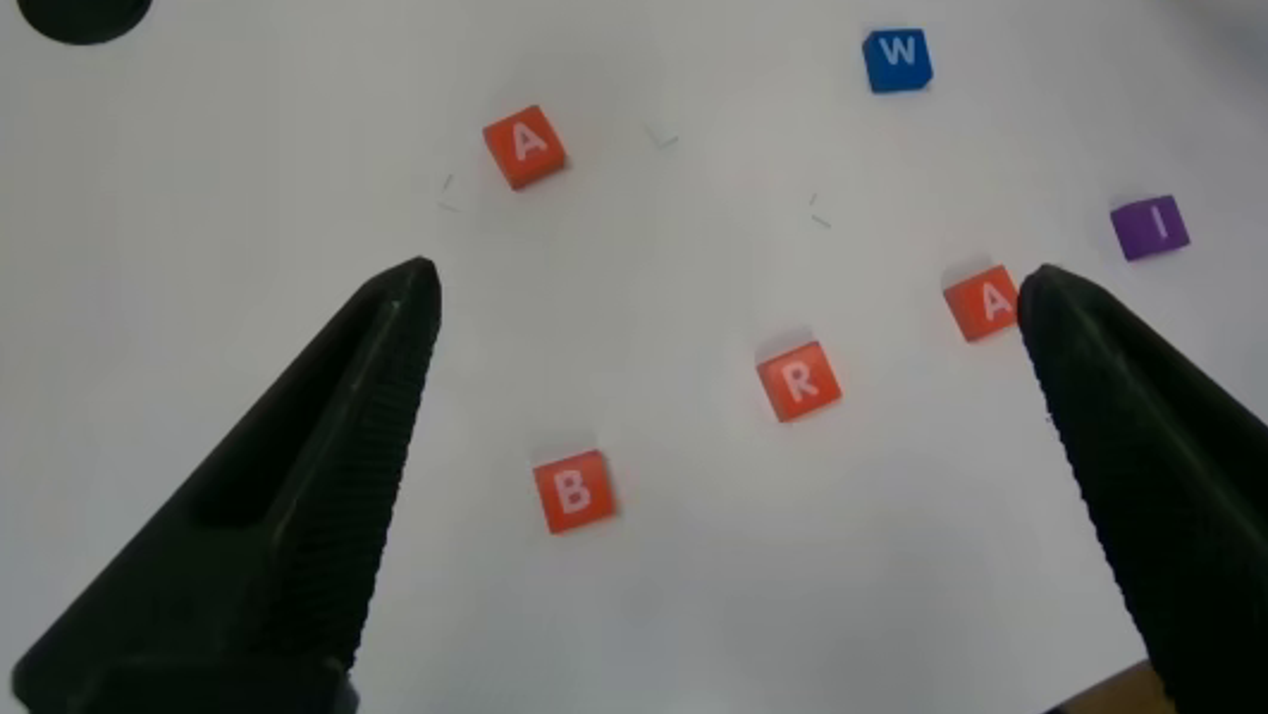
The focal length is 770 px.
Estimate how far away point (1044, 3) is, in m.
0.45
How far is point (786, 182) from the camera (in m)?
0.40
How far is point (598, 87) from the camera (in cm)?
39.5
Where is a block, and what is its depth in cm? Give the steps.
Pixel: (521, 137)
Endpoints: (511, 117), (541, 177)
Size in pixels = sqrt((541 - 511)**2 + (177 - 117)**2) = 67 px
Actual size ~ 3.2 cm
Depth = focal length * actual size / size in pixels = 770 * 3.2 / 67 = 36.8 cm
